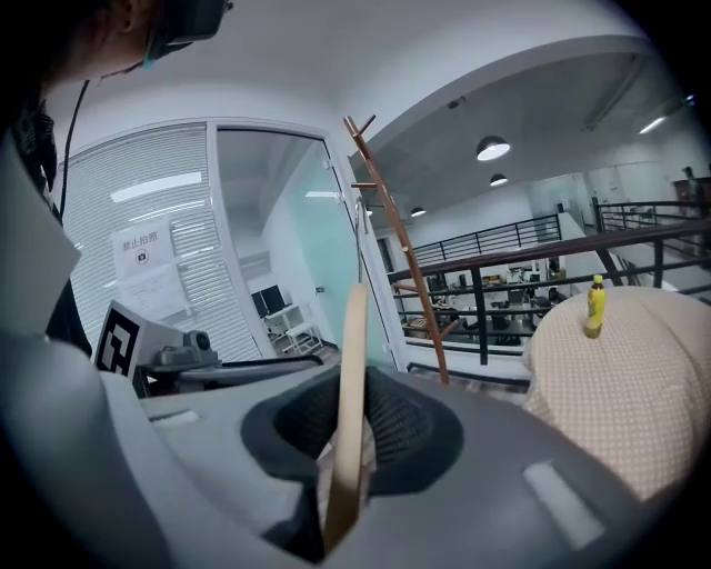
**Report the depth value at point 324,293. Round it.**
~212 centimetres

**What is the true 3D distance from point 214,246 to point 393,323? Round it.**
~146 centimetres

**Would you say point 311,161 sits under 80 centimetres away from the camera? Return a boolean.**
false

